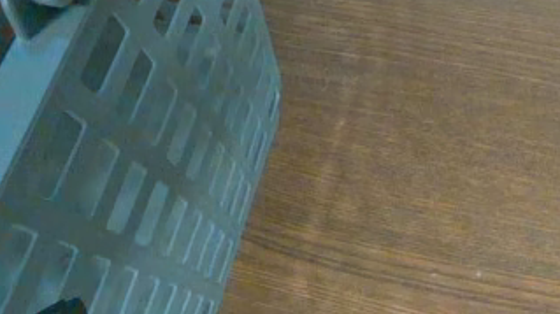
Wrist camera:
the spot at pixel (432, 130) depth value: 0.41 m
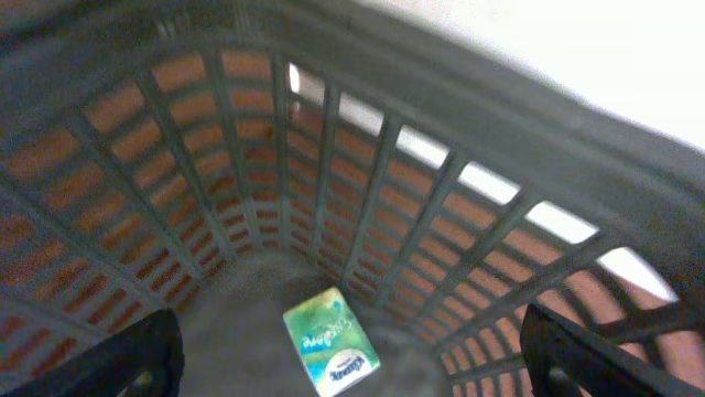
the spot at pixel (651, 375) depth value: 0.06 m
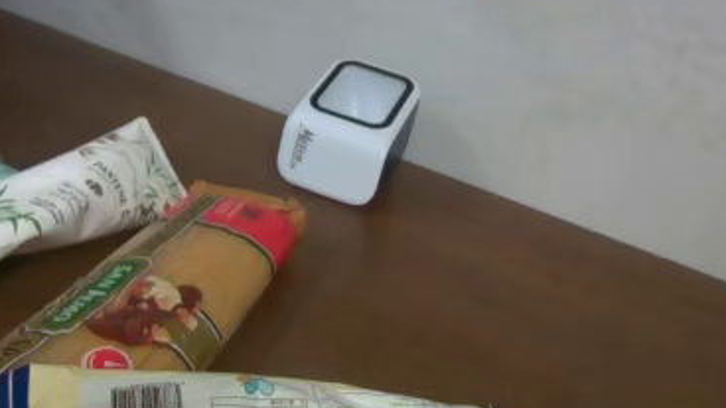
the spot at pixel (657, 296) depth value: 0.52 m
